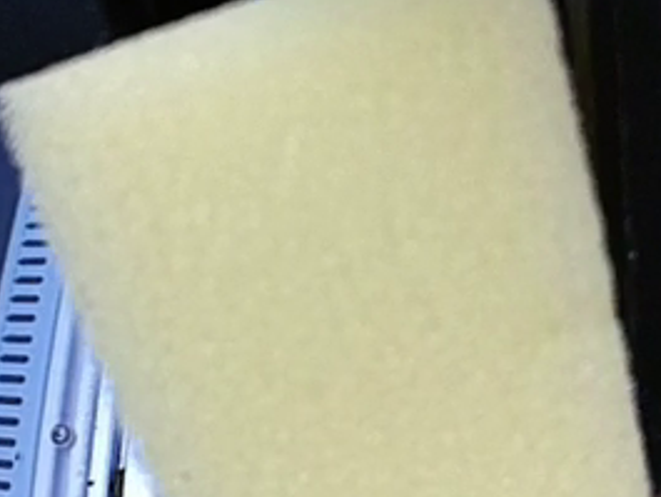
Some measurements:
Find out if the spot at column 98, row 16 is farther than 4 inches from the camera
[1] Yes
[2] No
[2] No
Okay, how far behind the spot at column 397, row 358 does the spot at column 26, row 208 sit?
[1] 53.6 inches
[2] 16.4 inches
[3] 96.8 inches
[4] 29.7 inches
[2] 16.4 inches
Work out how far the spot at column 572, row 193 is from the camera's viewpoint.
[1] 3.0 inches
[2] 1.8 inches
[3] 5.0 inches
[2] 1.8 inches
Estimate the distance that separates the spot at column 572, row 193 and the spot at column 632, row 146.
0.9 inches
